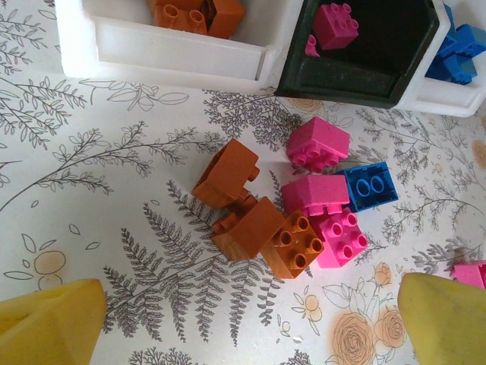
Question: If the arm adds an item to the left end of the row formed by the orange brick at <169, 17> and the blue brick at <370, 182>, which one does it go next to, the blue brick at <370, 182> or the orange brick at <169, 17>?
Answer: The orange brick.

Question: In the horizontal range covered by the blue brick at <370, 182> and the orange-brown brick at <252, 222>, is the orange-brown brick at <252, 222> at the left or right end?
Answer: Left.

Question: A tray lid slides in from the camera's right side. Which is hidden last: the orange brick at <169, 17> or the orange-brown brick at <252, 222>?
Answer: The orange brick.

